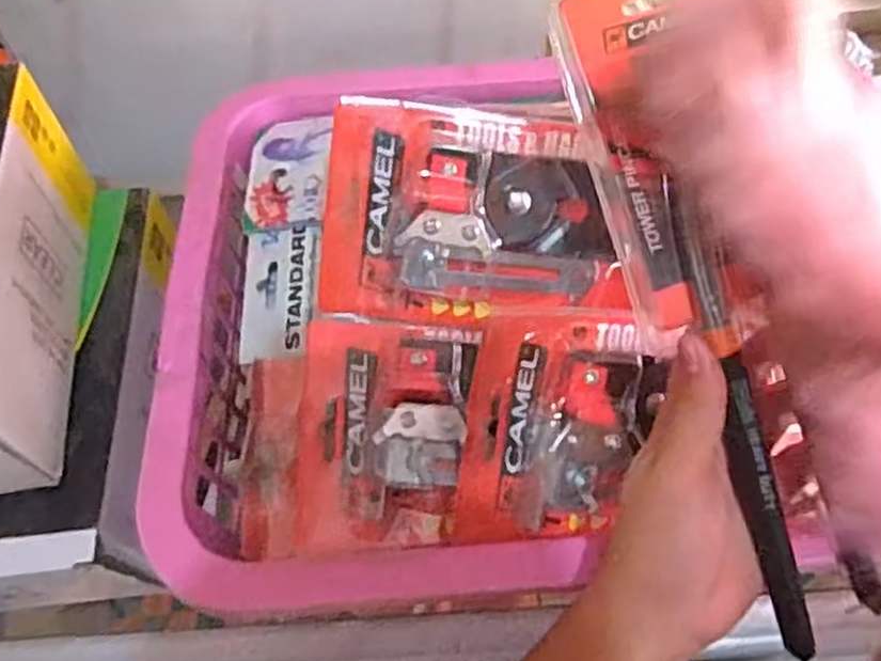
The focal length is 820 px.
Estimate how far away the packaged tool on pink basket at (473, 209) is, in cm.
38.4
